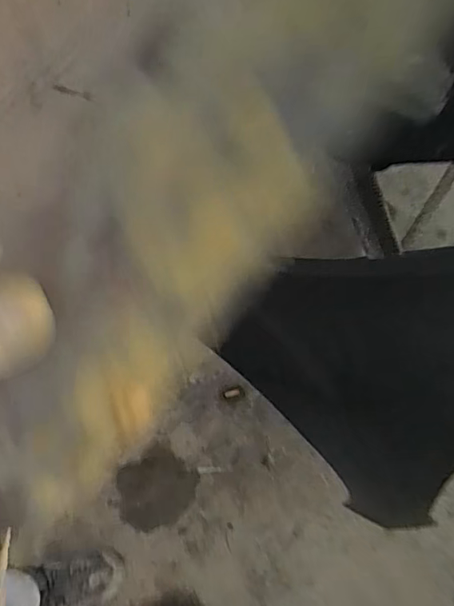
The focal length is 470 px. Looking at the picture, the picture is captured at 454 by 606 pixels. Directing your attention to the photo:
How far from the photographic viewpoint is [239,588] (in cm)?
107.1

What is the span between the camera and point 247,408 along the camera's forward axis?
120.4cm

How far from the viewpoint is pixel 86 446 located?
0.699ft

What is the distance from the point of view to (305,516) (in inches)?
44.09

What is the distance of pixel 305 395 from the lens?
51.4 centimetres

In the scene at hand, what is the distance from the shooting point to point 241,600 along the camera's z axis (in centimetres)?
106.3

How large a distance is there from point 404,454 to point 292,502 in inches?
25.96

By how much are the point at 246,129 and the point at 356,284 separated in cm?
25.9

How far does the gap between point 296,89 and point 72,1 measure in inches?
67.78

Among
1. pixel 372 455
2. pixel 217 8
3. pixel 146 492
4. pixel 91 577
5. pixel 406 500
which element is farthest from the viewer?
pixel 146 492

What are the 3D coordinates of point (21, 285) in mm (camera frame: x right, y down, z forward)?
(-87, -8, 193)

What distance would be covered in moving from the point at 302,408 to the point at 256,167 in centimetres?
39.7

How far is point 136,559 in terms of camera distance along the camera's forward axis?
1083 mm

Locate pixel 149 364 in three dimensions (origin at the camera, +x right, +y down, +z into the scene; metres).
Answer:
(-0.034, 0.026, 0.203)

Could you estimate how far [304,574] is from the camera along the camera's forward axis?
1.078m

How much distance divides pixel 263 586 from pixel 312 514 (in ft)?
0.590

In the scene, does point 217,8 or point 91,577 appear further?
point 91,577

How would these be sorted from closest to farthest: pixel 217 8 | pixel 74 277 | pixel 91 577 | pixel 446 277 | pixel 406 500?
pixel 217 8, pixel 74 277, pixel 446 277, pixel 406 500, pixel 91 577

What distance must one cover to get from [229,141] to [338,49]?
5.2 centimetres

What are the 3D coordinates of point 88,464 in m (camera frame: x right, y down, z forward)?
(-0.063, 0.072, 0.215)

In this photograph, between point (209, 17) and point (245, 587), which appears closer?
point (209, 17)

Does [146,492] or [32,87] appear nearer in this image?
[146,492]

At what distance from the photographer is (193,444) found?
46.49 inches
